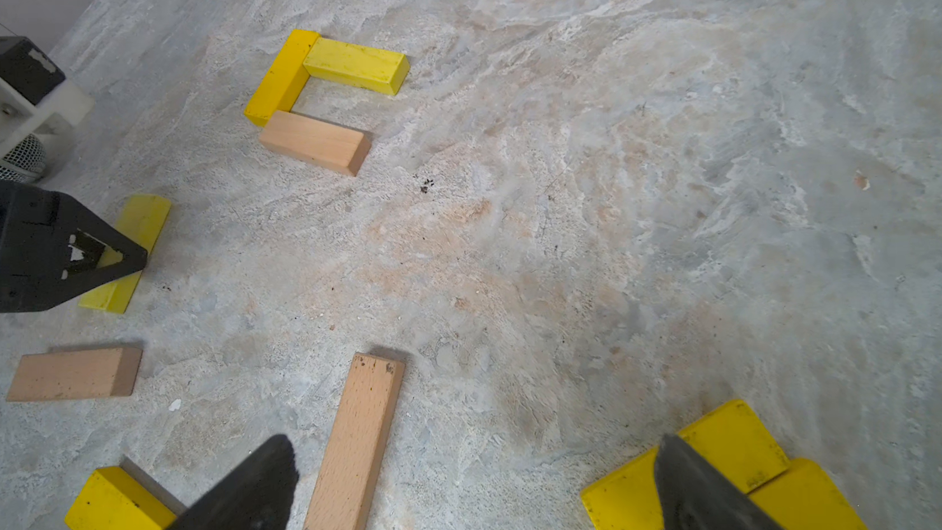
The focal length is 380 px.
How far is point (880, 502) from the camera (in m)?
0.17
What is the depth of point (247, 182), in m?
0.31
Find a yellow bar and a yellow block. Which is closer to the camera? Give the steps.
Yellow bar: at (374, 69), depth ≈ 30.6 cm
Yellow block: at (117, 515), depth ≈ 22.4 cm
Comparison: 22.4 < 30.6
Closer to the camera: yellow block
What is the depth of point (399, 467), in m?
0.21
